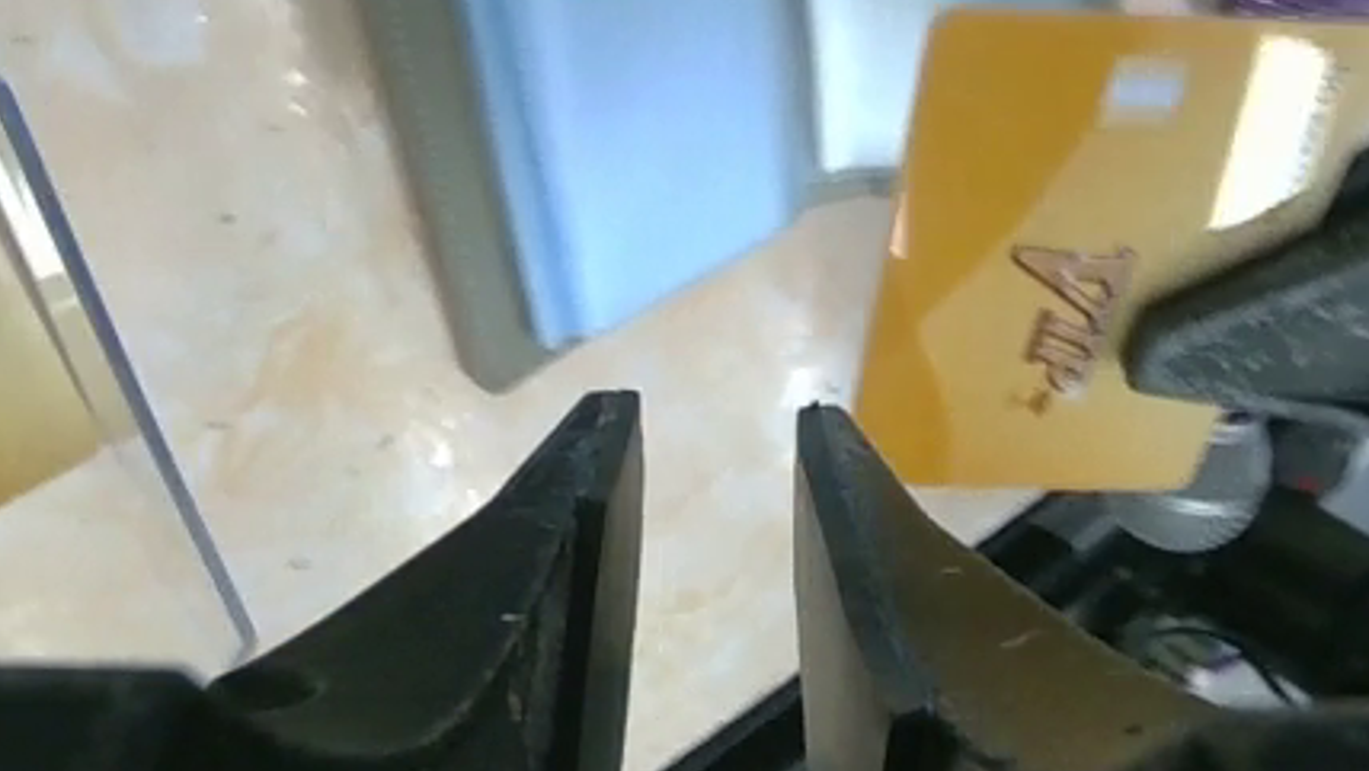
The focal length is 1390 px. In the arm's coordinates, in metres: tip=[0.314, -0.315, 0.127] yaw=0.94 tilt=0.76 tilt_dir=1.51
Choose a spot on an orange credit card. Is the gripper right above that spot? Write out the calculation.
Orange credit card: at (1130, 145)
Going straight down, the gripper lands at: (284, 129)
Gap right in the image ≈ 0.058 m
Gap up in the image ≈ 0.022 m
Image right, in the arm's axes = (cos(yaw), sin(yaw)) = (cos(0.94), sin(0.94)) = (0.590, 0.808)
Image up, in the arm's axes = (-sin(yaw), cos(yaw)) = (-0.808, 0.590)
Move = gap right · image right + gap up · image up = 0.058 · (0.590, 0.808) + 0.022 · (-0.808, 0.590) = (0.016, 0.060) m
New position = tip + move = (0.314, -0.315) + (0.016, 0.060) = (0.330, -0.255) m
Length of the move = √(0.016² + 0.060²) = 0.062 m
Lined up (within 0.02 m)? 0.062 ≥ 0.02, so no
